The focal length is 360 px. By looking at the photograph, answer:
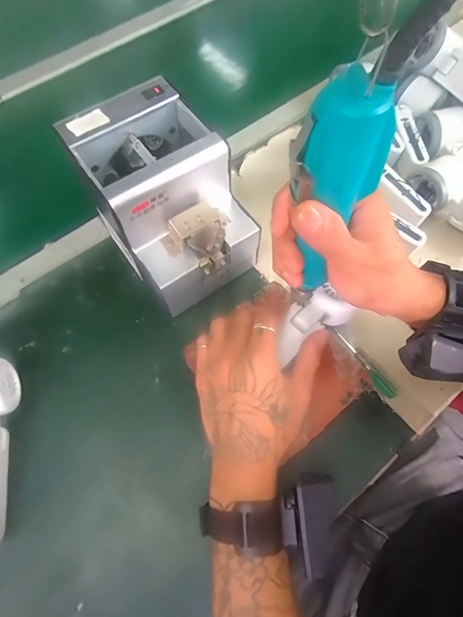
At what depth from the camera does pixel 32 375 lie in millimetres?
393

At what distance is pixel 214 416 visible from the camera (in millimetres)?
306

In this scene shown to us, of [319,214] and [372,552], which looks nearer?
[319,214]

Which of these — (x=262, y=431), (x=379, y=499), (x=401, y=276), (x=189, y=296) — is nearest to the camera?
(x=401, y=276)

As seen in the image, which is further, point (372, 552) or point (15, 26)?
point (15, 26)

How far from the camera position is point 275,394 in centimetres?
28.7

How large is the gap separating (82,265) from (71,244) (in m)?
0.04

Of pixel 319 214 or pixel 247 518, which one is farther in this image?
pixel 247 518

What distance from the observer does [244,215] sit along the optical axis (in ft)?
1.25

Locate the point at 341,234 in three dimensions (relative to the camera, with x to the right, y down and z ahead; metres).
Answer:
(0.069, -0.046, 0.225)

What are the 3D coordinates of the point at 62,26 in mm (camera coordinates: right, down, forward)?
(-563, -936, 1207)

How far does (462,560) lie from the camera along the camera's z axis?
34.7cm

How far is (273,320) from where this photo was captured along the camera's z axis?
314 mm

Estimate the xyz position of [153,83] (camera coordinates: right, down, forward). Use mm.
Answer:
(-77, -223, 360)

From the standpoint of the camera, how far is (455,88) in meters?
0.47

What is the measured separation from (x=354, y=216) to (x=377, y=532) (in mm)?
393

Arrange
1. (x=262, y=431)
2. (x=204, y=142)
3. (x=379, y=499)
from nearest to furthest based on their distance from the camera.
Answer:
(x=262, y=431), (x=204, y=142), (x=379, y=499)

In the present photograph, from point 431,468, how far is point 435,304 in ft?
1.02

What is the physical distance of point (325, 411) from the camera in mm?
337

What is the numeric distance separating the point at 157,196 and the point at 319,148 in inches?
7.04

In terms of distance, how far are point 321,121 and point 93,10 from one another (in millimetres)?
1443

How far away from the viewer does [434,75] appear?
481mm

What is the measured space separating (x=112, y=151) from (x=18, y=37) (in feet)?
4.08
